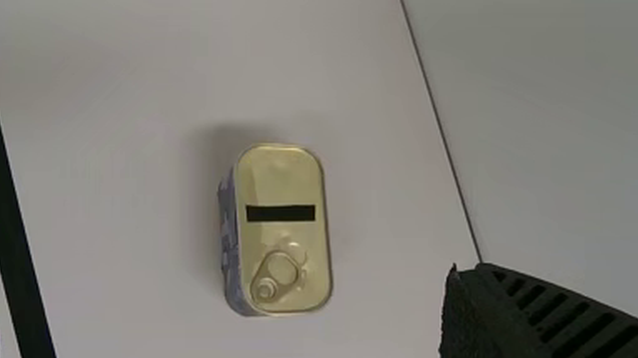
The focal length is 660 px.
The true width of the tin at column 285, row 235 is 0.064 m.
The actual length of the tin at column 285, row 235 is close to 0.100 m.
